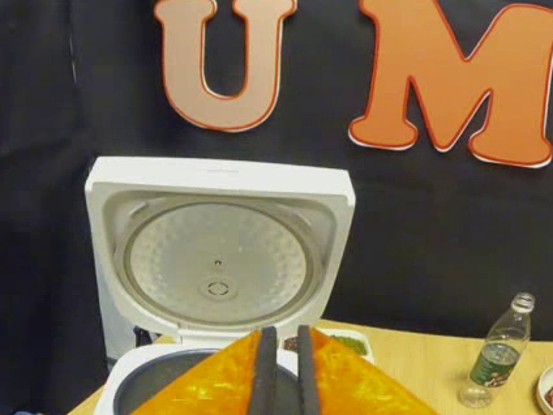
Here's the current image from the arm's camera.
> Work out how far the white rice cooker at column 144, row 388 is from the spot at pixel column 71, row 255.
about 26.9 in
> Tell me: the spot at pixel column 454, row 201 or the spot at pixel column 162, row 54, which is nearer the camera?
the spot at pixel column 454, row 201
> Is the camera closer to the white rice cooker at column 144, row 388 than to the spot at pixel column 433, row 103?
yep
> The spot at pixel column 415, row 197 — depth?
about 28.6 in
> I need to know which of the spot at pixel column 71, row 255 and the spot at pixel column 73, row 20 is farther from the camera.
the spot at pixel column 71, row 255
